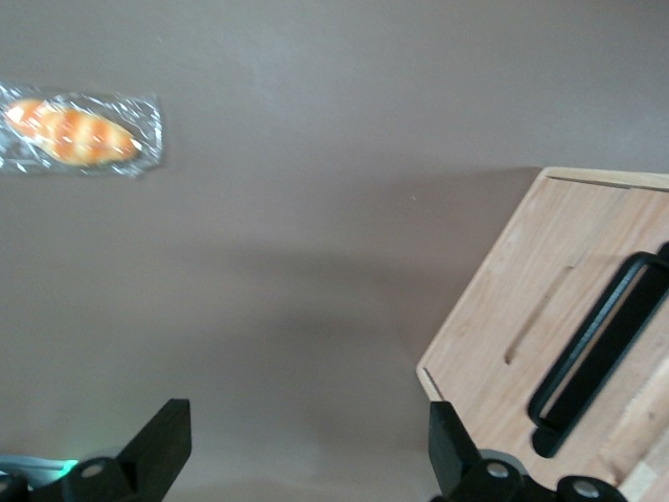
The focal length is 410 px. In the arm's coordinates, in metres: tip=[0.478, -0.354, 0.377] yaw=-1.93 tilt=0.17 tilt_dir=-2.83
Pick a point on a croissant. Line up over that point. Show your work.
Croissant: at (79, 138)
Where the gripper would land: (294, 211)
Offset right in the picture ≈ -0.229 m
Offset up in the picture ≈ 0.094 m
Picture right, in the arm's axes = (cos(yaw), sin(yaw)) = (cos(-1.93), sin(-1.93)) = (-0.352, -0.936)
Picture up, in the arm's axes = (-sin(yaw), cos(yaw)) = (0.936, -0.352)
Move = offset right × picture right + offset up × picture up = -0.229 × (-0.352, -0.936) + 0.094 × (0.936, -0.352) = (0.169, 0.181) m
New position = tip + move = (0.478, -0.354) + (0.169, 0.181) = (0.647, -0.173) m
Length of the move = √(0.169² + 0.181²) = 0.248 m
Already lined up (within 0.02 m)? 0.248 ≥ 0.02, so no
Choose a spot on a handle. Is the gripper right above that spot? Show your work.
Handle: at (632, 297)
Where the gripper would land: (294, 211)
Offset right in the picture ≈ 0.266 m
Offset up in the picture ≈ -0.031 m
Picture right, in the arm's axes = (cos(yaw), sin(yaw)) = (cos(-1.93), sin(-1.93)) = (-0.352, -0.936)
Picture up, in the arm's axes = (-sin(yaw), cos(yaw)) = (0.936, -0.352)
Move = offset right × picture right + offset up × picture up = 0.266 × (-0.352, -0.936) + (-0.031) × (0.936, -0.352) = (-0.123, -0.238) m
New position = tip + move = (0.478, -0.354) + (-0.123, -0.238) = (0.355, -0.592) m
Length of the move = √((-0.123)² + (-0.238)²) = 0.268 m
Lined up (within 0.02 m)? 0.268 ≥ 0.02, so no
